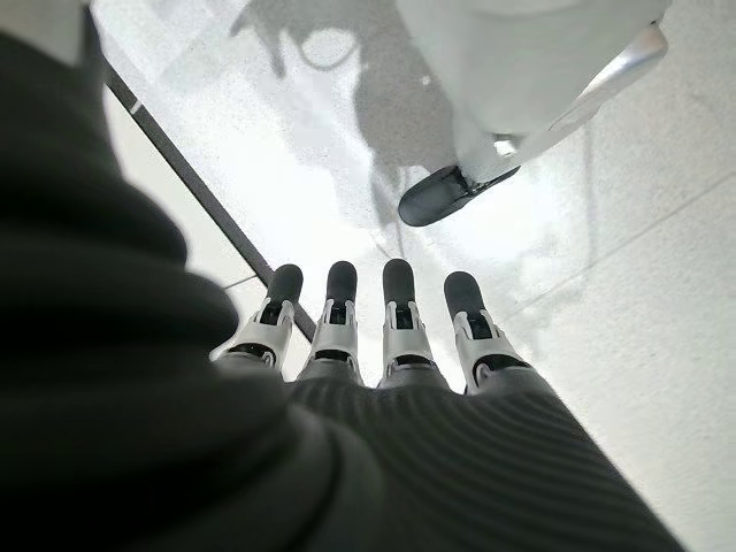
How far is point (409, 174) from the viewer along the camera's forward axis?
52.5cm

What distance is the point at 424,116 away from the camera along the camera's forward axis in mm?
506

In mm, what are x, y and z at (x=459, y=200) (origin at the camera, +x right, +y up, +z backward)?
(177, 114, -501)

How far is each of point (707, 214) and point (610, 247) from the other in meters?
0.12

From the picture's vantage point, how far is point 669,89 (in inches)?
17.13

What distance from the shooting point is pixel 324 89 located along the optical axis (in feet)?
1.75

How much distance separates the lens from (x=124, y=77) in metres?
0.60

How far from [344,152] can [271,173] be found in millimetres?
128

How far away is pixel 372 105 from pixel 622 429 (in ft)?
2.02

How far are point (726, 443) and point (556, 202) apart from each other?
42.5 cm

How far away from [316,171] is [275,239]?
135 mm

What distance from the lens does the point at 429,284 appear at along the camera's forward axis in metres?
0.55

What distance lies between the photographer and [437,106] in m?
0.50

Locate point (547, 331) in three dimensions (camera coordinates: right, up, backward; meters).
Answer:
(0.315, -0.080, -0.514)

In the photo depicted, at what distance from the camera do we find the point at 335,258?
1.898 ft

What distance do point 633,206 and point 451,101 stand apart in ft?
0.95

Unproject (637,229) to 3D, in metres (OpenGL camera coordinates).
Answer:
(0.415, 0.068, -0.472)

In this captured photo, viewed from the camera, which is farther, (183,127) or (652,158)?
(183,127)

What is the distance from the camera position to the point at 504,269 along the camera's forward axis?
20.30 inches
